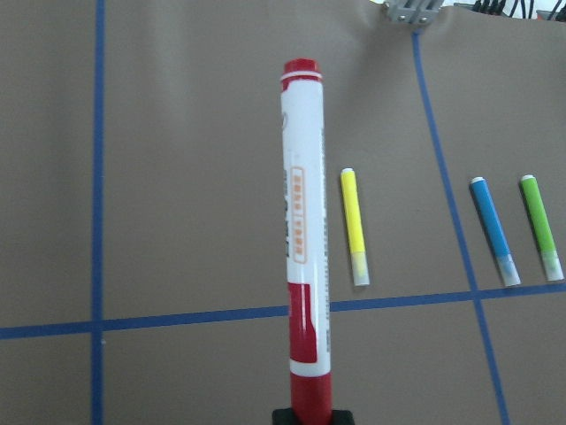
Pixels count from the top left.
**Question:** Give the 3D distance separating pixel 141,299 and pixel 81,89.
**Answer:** Approx. 25.1 centimetres

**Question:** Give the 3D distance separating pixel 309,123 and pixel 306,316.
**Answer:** Approx. 6.6 centimetres

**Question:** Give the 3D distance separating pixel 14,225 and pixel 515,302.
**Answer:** Approx. 54.8 centimetres

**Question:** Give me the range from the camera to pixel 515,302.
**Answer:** Approx. 46.5 centimetres

